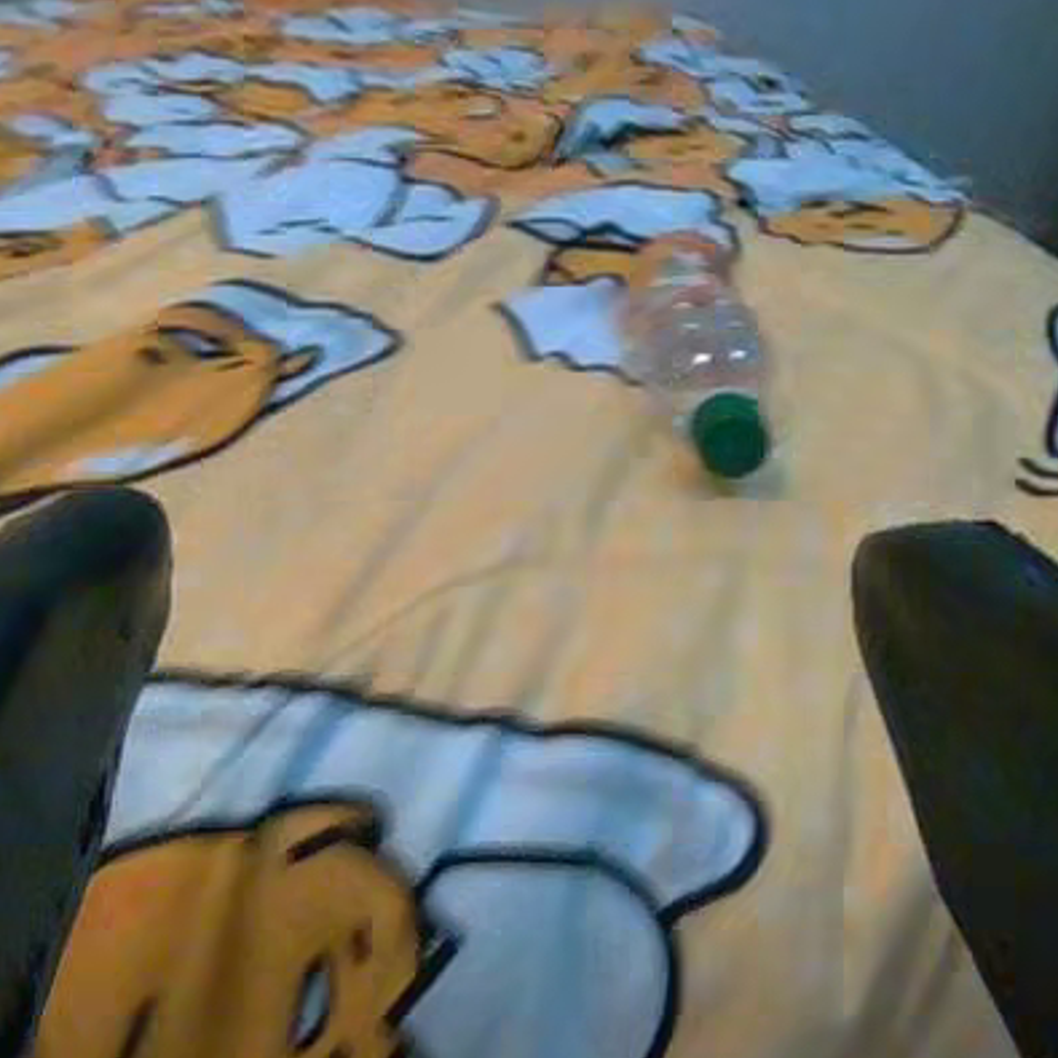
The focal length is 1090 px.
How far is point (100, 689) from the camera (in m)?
0.09
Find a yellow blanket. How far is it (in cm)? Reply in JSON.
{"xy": [507, 804], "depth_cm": 32.8}
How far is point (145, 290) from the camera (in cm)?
55.2
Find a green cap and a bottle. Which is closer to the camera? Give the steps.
Green cap: at (727, 429), depth: about 40.4 cm
Bottle: at (692, 336), depth: about 45.8 cm
Compare the depths: 40.4 < 45.8
Answer: green cap
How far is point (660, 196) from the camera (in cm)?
67.1
